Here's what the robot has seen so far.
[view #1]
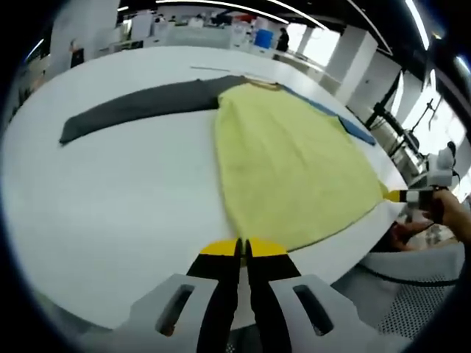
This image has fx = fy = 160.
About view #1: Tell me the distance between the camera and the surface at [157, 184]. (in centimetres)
14.5
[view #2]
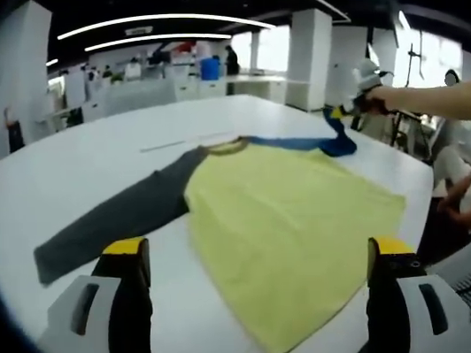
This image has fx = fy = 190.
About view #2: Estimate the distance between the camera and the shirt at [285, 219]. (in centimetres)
26.5
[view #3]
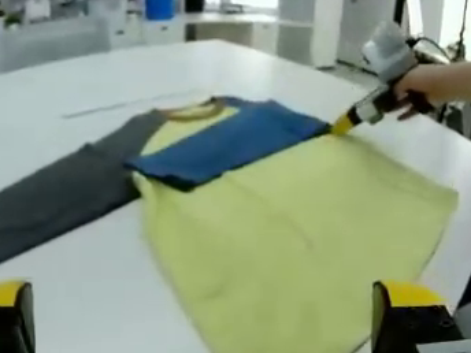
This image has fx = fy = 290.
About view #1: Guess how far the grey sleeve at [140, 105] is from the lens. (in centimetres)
22.4
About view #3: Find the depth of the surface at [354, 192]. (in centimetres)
32.6
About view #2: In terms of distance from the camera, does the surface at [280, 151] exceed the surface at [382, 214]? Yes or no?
Yes
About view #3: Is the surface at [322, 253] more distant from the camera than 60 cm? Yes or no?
No
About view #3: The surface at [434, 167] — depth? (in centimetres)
39.5
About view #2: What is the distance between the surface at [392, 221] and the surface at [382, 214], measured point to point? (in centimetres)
2.4
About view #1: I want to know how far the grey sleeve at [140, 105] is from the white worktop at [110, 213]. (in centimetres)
21.1
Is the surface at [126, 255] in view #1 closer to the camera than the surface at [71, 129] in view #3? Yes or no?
Yes
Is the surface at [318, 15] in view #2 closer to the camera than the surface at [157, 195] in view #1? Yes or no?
No
